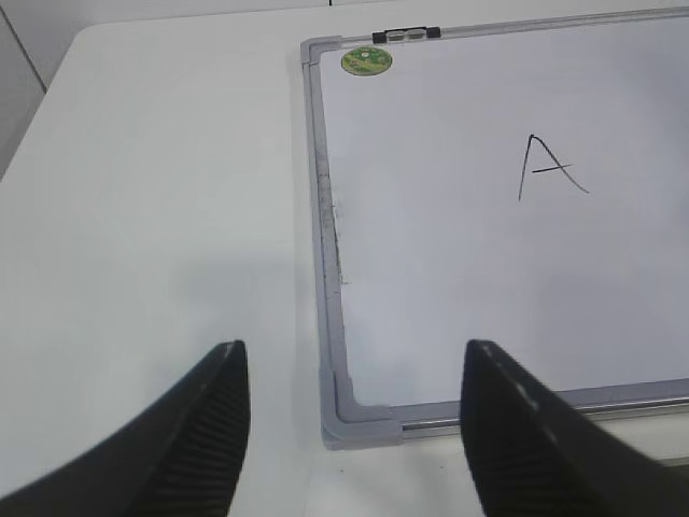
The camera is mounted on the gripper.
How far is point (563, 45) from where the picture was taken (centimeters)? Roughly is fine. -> About 57 centimeters.
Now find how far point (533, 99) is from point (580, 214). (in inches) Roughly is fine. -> About 6 inches.
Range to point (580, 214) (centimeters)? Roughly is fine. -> About 41 centimeters.
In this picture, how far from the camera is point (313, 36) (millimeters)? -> About 624 millimeters.
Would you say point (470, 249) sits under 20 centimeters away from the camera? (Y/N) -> N.
